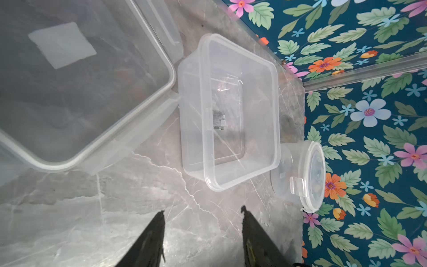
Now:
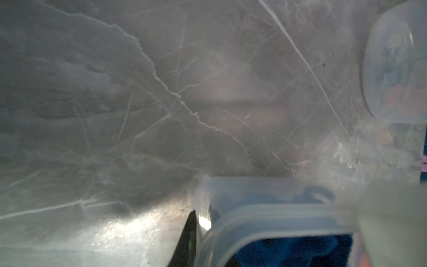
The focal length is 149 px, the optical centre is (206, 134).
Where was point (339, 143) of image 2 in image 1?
[260, 212]
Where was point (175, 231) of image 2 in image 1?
out of view
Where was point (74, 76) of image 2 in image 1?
[157, 192]
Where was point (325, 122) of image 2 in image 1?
[254, 201]
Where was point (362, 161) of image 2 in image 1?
[272, 221]
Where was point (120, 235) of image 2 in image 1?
out of view
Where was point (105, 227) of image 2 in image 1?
out of view
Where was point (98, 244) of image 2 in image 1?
out of view
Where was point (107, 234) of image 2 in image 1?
out of view
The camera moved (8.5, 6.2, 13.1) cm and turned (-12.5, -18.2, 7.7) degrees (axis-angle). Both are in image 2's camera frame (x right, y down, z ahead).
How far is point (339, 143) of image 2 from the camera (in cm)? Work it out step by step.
Same point in image 1: (260, 212)
Lens distortion: small, but non-square pixels can throw off triangulation
Depth by eye ≈ 19.1 cm
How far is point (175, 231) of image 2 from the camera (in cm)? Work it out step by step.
Same point in image 1: out of view, so can't triangulate
Depth by eye ≈ 11.9 cm
